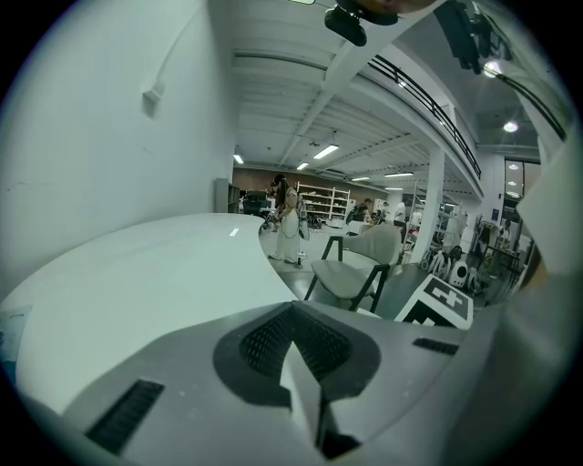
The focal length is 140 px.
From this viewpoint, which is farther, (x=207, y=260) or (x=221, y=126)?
(x=221, y=126)

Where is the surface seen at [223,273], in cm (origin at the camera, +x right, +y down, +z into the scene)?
(-11.3, 6.6, 21.6)

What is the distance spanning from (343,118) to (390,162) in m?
2.745

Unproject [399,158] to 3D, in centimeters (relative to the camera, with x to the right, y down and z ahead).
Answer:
(331.0, -231.4, 319.6)

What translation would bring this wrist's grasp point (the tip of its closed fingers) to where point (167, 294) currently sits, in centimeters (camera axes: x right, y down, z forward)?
(-17.3, 2.7, 3.0)

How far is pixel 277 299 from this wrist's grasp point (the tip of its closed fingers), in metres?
0.079

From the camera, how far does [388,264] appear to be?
62.8cm

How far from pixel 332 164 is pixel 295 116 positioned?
249.9cm

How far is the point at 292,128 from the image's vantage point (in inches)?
107.83

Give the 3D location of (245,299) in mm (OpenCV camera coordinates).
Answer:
(-59, 86, 167)

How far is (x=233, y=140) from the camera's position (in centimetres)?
181.3

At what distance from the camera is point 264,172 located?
4.772 m

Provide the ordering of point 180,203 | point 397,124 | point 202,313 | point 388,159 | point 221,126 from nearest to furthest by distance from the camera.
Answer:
point 202,313 → point 180,203 → point 221,126 → point 397,124 → point 388,159

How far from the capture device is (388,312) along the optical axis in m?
1.162

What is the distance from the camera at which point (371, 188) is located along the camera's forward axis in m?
4.779

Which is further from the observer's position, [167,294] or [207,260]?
[207,260]

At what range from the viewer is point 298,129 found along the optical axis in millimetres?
2704

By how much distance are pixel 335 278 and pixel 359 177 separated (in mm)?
4935

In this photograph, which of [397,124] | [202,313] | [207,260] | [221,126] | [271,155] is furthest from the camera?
[271,155]

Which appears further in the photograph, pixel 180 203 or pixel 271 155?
pixel 271 155

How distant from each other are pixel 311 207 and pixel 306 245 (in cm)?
196.8

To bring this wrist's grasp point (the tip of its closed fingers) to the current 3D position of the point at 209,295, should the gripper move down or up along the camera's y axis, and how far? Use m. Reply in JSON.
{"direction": "down", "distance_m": 0.028}

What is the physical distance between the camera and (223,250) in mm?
302

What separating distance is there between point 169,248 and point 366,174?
581.5cm

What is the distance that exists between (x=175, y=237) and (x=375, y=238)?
1152 mm

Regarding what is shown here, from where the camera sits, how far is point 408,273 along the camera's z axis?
6.595 feet

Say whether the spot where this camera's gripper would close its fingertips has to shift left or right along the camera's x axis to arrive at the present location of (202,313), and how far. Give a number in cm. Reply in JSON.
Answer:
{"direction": "left", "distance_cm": 10.9}
